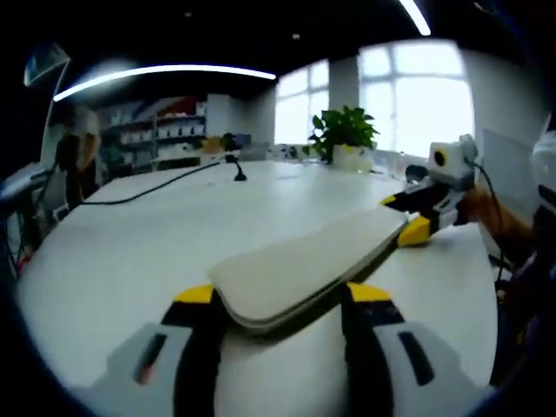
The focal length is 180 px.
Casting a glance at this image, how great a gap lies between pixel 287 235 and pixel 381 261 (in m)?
0.110

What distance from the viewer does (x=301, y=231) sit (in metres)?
0.223

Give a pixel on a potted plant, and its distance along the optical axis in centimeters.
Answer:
(343, 135), 89.6 centimeters

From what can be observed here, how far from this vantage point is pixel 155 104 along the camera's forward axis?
127.51 inches

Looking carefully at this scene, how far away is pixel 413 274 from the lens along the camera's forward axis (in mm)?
132

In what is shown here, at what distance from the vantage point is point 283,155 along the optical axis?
3.314 metres

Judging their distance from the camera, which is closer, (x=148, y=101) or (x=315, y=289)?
(x=315, y=289)

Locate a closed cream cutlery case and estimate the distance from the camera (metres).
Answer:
[304,261], 0.116 metres

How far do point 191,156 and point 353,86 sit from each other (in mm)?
2790

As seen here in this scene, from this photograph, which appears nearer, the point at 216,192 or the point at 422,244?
the point at 422,244

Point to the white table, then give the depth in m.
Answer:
(130,252), 0.145 m

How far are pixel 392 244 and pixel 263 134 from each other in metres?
4.895

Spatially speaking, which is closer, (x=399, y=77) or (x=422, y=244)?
(x=422, y=244)

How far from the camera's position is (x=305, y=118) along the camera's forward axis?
3.277 meters

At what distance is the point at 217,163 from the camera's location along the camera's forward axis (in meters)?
0.459

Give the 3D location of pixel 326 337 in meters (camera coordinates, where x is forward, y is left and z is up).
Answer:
(0.086, -0.026, -0.078)

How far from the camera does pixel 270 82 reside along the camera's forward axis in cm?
389.2

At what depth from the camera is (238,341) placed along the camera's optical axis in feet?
0.266

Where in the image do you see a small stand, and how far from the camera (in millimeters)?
(240, 176), 503 millimeters

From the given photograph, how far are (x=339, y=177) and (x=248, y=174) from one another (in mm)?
340

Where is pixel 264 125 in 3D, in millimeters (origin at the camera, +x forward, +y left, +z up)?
(4533, 503, 2185)
